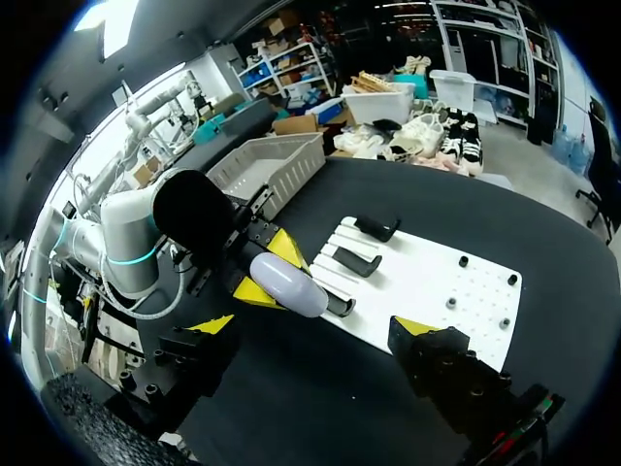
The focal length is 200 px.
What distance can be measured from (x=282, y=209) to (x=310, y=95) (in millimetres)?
3429

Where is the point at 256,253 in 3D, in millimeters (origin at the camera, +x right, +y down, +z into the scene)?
(-48, 8, 166)

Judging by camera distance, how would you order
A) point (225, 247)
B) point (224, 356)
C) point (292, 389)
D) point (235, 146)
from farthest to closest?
1. point (235, 146)
2. point (292, 389)
3. point (225, 247)
4. point (224, 356)

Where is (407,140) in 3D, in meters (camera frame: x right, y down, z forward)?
(0.373, -0.419, 0.692)

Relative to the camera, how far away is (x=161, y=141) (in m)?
1.954

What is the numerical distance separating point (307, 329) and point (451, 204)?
0.301m

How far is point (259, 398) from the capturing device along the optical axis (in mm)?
209

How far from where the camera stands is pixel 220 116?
1619 mm

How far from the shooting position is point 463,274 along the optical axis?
0.208 metres

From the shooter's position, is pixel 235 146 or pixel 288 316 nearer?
pixel 288 316

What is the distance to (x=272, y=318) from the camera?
0.919 ft

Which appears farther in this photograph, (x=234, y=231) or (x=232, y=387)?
(x=232, y=387)

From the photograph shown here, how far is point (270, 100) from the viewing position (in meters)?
3.351

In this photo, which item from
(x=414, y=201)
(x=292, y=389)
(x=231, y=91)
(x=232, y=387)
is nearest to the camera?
(x=292, y=389)

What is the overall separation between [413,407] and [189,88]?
5.505 ft

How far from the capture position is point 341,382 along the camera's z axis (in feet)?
0.643

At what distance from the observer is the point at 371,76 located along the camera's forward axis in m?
0.939

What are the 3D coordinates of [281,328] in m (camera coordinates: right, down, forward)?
(-0.046, 0.118, 0.265)

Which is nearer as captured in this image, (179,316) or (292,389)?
(292,389)

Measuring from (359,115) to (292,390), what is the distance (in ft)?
4.324

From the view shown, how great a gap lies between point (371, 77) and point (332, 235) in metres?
1.246

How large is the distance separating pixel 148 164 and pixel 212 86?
262.0 cm

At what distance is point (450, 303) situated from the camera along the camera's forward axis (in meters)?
0.192
